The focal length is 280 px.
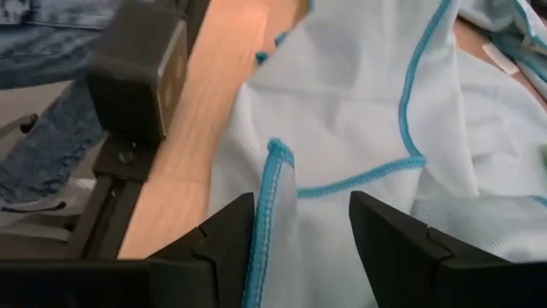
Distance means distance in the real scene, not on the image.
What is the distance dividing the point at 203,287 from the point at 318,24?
5.74 inches

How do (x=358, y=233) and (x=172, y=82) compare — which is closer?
(x=358, y=233)

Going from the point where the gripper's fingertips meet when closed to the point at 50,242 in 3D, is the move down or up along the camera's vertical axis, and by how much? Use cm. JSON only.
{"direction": "down", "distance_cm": 21.5}

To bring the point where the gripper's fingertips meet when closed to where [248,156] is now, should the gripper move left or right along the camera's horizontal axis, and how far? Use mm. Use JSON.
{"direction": "left", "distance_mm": 23}

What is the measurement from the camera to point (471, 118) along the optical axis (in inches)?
9.83

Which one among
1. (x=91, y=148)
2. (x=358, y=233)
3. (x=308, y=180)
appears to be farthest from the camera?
(x=91, y=148)

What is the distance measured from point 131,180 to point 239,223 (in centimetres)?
8.0

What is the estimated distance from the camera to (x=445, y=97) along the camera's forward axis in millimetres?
194

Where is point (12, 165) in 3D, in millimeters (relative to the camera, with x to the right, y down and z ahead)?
(-572, 21, 596)

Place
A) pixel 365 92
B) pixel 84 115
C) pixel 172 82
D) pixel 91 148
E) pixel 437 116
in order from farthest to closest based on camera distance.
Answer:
pixel 91 148 > pixel 84 115 > pixel 437 116 > pixel 365 92 > pixel 172 82

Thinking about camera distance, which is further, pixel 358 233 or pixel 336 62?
pixel 336 62

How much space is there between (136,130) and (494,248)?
15.8 centimetres

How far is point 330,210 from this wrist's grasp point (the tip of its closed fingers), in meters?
0.03

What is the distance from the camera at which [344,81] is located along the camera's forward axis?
0.531 feet

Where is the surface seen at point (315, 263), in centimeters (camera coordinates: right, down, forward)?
(1.8, 4.8, 12.4)

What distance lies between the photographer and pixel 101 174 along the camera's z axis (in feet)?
0.42

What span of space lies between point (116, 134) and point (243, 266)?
9.3cm

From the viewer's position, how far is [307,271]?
12.2cm

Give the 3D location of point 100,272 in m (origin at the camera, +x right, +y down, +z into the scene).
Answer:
(-0.022, 0.015, 0.035)

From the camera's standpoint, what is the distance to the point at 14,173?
0.60 metres

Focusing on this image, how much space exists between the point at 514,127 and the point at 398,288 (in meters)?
0.30

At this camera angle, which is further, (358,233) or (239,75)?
(239,75)

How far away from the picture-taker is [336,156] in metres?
0.16

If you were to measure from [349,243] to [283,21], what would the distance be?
7.28 inches

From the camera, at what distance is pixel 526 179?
245 mm

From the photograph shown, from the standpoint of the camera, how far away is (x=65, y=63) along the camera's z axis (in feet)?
1.37

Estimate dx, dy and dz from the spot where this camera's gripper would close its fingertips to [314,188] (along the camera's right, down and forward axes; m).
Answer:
(0.010, -0.001, 0.036)
